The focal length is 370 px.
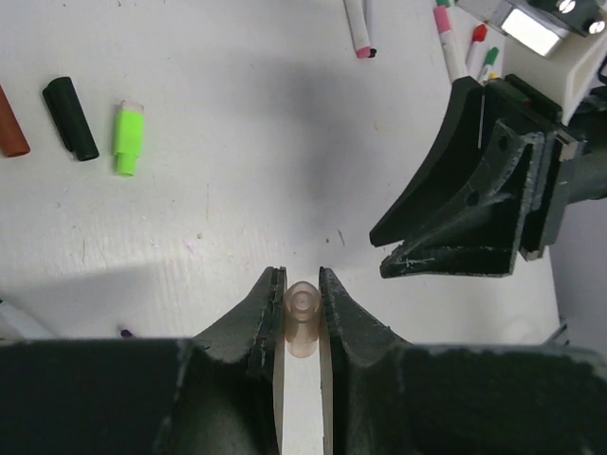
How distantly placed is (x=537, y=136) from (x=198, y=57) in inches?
8.11

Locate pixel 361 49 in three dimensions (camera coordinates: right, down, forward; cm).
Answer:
(5.4, -16.8, 34.3)

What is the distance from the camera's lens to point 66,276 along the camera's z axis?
18.9 cm

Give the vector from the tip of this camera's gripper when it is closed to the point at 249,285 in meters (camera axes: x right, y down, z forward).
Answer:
(-0.037, 0.020, 0.107)

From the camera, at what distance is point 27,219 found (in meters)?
0.18

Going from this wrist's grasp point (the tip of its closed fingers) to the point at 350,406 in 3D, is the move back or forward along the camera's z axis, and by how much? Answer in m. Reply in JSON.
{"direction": "back", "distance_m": 0.096}

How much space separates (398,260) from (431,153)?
0.07 metres

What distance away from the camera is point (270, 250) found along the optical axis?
10.61 inches

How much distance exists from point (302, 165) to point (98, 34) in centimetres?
15.6

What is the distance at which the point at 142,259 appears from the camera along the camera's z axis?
0.700ft

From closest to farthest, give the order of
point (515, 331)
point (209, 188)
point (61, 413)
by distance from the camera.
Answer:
1. point (61, 413)
2. point (209, 188)
3. point (515, 331)

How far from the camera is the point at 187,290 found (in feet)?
0.75

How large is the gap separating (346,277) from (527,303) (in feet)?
1.27

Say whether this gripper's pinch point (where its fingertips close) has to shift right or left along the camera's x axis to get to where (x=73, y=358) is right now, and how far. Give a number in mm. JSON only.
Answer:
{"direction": "left", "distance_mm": 21}

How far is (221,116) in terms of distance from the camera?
0.25 m

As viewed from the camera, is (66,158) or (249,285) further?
(249,285)

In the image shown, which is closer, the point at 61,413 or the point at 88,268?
the point at 61,413

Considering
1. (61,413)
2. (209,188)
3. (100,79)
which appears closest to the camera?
(61,413)

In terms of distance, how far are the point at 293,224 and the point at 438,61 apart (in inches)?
12.01

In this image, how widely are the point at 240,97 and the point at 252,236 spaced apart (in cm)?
9.9

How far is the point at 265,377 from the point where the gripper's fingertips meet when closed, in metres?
0.08

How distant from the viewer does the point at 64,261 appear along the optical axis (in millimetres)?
189

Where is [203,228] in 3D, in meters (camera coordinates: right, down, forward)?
(-0.064, -0.002, 0.238)

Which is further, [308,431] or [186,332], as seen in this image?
[308,431]

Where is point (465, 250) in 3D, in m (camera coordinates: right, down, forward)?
(0.100, 0.012, 0.230)

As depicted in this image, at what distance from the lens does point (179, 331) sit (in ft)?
0.73

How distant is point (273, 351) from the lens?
79mm
